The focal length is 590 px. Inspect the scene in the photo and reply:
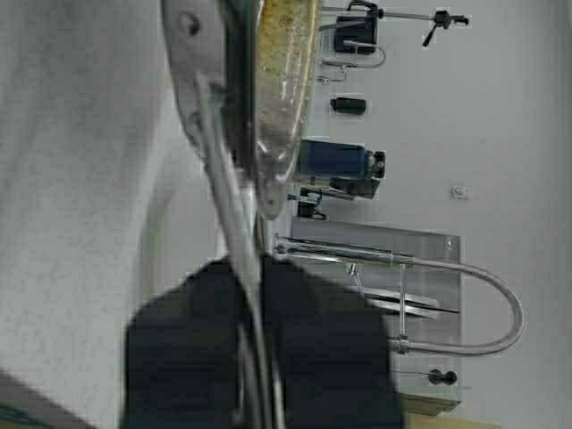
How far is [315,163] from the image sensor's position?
1.525 metres

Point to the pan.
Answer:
[273,98]
